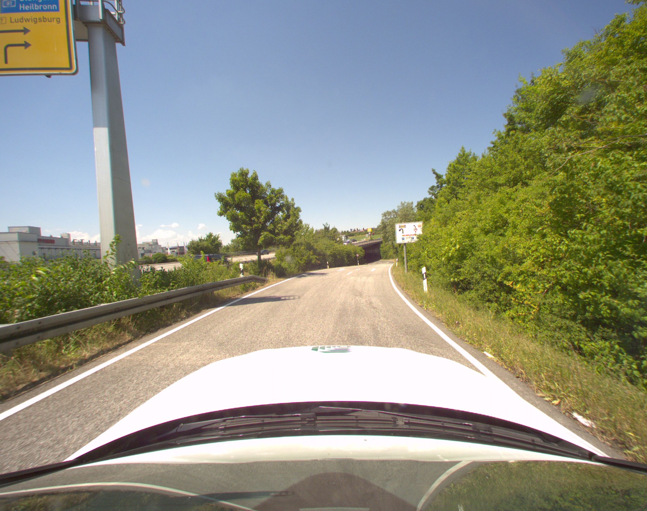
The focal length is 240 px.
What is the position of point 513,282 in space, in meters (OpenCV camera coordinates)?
(4.40, 0.66, 5.75)

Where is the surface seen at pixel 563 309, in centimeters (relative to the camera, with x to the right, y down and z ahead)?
(376, 87, 386)

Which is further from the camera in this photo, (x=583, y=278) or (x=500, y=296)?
(x=500, y=296)

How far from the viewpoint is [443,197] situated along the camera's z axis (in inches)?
939

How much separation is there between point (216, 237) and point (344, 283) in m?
57.8

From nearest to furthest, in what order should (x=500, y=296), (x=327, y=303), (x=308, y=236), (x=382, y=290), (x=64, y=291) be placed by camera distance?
1. (x=64, y=291)
2. (x=500, y=296)
3. (x=327, y=303)
4. (x=382, y=290)
5. (x=308, y=236)

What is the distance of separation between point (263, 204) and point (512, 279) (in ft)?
43.9

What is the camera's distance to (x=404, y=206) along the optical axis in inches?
1715

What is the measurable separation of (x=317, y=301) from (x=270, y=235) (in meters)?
8.57

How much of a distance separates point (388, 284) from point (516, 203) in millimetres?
7162

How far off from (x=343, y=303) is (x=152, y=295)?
4850mm

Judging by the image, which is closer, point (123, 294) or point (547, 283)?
point (547, 283)

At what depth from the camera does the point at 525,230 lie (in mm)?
5640

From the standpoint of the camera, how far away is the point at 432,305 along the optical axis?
6467 mm

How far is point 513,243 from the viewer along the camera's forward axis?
5.35m

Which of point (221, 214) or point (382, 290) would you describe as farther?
point (221, 214)

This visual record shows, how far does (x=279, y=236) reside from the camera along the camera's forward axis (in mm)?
15557

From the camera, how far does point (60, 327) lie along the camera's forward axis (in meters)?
3.44

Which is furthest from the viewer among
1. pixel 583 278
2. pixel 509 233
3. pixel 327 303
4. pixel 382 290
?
pixel 382 290

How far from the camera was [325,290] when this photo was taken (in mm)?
10201

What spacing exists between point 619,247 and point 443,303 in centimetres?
312

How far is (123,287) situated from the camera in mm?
4980

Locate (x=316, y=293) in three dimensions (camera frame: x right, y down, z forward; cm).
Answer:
(-45, 151, 948)
